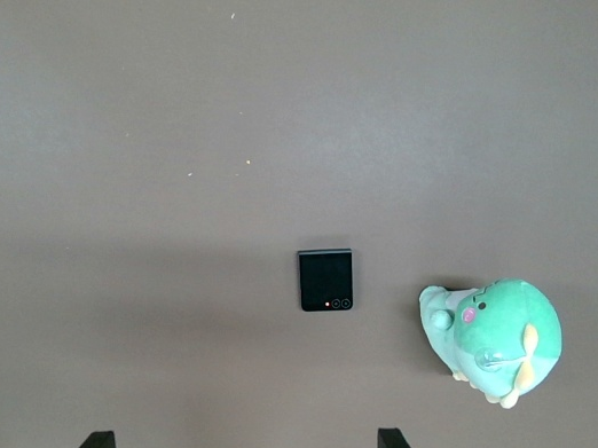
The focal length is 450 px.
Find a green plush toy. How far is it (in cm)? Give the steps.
Pixel: (496, 332)
Endpoints: (487, 287), (498, 401)
Apparent size = √((498 - 487)² + (401 - 287)²) = 115 px
Physical size ≈ 12.0 cm
Distance from the camera = focal length × physical size / apparent size = 450 × 12.0 / 115 = 47.0 cm
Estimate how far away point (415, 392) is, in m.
0.636
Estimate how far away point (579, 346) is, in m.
0.607
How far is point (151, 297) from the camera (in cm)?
63.5
